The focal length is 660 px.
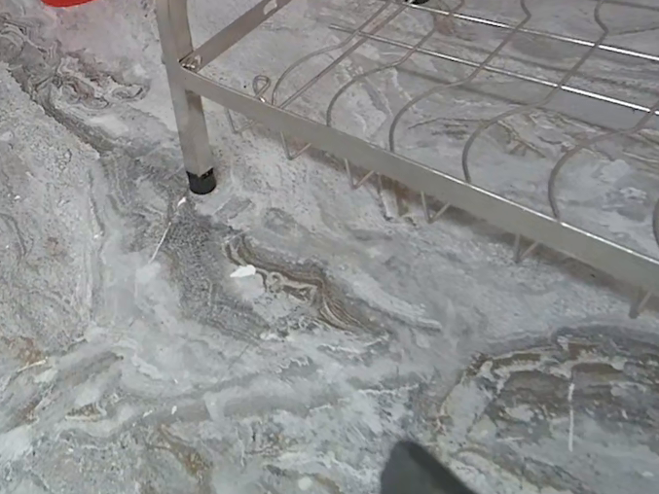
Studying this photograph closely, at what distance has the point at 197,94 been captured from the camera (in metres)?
0.353

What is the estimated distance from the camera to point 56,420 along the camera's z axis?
0.979 ft

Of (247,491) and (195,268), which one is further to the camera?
(195,268)

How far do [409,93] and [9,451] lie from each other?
0.995 ft

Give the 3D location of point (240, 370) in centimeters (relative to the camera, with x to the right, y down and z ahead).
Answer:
(-4.1, 5.3, 31.9)

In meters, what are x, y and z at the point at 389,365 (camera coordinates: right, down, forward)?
(0.020, 0.045, 0.323)

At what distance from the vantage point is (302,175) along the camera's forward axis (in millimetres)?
402

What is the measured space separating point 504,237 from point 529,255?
0.041 feet

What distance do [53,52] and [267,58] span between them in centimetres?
18.6

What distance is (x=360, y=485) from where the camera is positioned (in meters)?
0.291

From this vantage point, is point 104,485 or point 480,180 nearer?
point 104,485

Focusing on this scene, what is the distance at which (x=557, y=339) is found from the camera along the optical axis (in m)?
0.335

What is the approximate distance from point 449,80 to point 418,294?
161 millimetres

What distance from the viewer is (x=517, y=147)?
41.1 cm

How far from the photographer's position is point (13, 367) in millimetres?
314

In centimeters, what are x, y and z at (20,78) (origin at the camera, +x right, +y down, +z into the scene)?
(-24.3, -12.4, 48.9)

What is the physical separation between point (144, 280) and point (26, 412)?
0.088m

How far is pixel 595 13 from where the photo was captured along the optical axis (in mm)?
490

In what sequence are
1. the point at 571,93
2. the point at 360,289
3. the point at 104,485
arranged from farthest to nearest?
1. the point at 571,93
2. the point at 360,289
3. the point at 104,485

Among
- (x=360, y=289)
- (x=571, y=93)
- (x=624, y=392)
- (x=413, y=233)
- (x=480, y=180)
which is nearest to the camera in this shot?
(x=624, y=392)

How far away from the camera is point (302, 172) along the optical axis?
1.325 ft

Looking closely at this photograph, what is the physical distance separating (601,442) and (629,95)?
0.664ft

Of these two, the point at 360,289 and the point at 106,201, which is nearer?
the point at 360,289
